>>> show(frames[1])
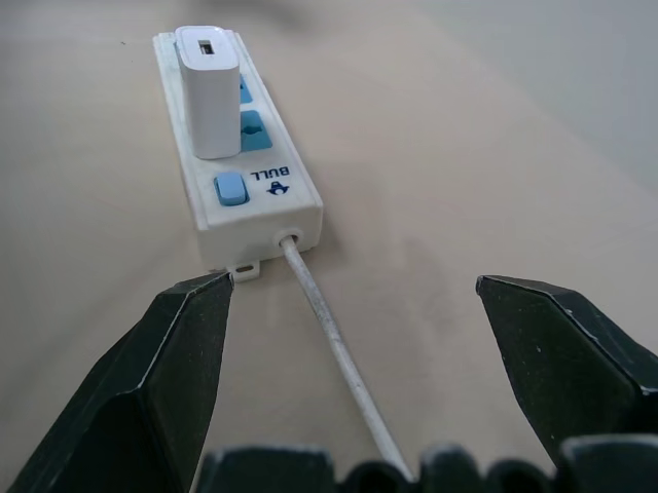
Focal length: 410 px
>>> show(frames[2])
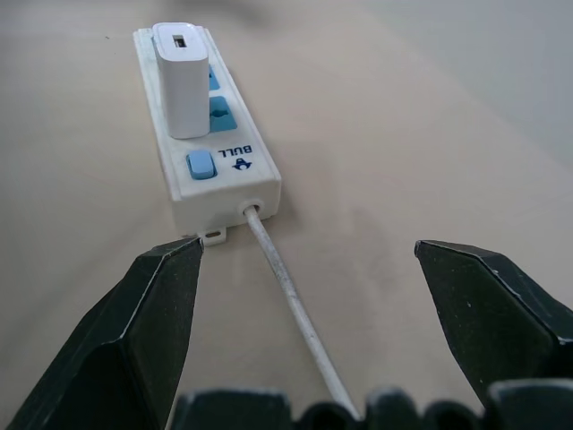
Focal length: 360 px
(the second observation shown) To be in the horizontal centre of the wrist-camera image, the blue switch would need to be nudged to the right.
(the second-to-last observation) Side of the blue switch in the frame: left.
